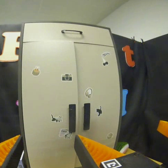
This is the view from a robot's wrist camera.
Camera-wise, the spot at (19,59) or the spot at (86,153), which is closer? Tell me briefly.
The spot at (86,153), I think.
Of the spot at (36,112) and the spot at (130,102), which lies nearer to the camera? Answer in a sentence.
The spot at (36,112) is nearer the lens.
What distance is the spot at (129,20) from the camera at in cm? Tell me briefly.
Close to 164.5 centimetres.
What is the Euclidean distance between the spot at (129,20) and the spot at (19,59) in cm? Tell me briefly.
Straight line: 209.9 centimetres.
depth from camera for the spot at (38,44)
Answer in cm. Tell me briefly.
Close to 45.5 centimetres.
